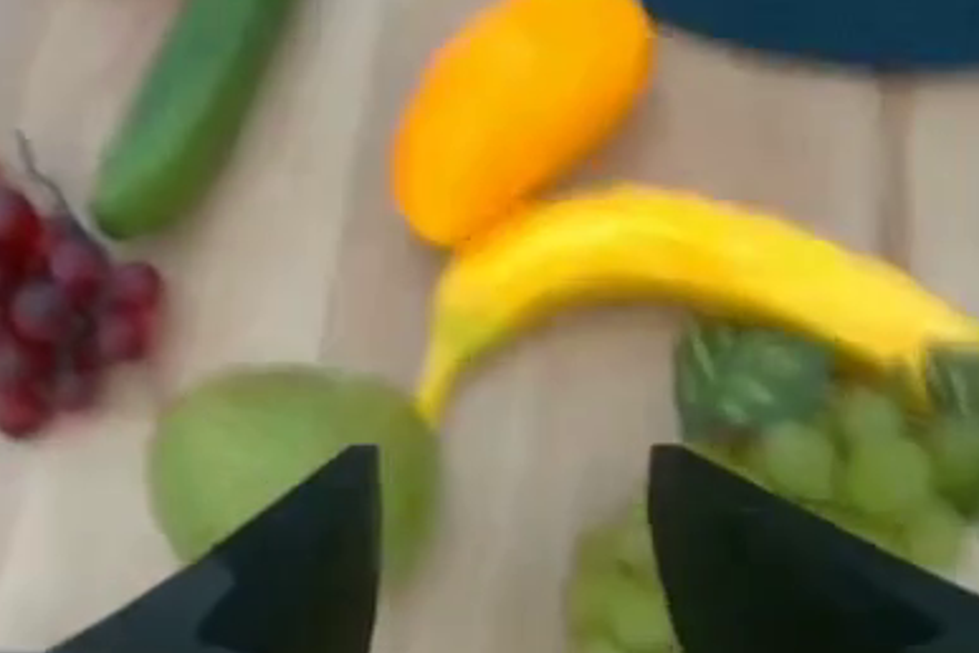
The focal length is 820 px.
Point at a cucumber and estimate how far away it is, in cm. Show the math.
Location: (168, 153)
Edges: (168, 38), (260, 80)
Size in the image = sqrt((260 - 168)^2 + (80 - 38)^2) = 101 px
True size: about 3.4 cm
Distance from the camera = focal length * true size / size in the image = 820 * 3.4 / 101 = 27.6 cm
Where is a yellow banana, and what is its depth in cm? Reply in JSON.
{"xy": [628, 241], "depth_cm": 25.4}
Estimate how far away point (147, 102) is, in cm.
28.3
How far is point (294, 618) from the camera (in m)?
0.064
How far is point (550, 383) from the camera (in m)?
0.275
